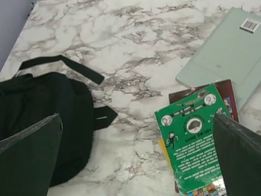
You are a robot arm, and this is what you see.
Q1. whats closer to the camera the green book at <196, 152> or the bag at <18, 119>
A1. The green book is closer.

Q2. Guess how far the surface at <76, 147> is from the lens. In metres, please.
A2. Its depth is about 0.564 metres.

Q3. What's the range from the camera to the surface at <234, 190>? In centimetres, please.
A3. Maybe 11.3 centimetres.

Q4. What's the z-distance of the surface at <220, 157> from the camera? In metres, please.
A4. It's about 0.133 metres away.

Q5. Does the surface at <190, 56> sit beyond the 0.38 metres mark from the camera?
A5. yes

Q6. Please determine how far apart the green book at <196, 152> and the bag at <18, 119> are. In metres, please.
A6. approx 0.452 metres

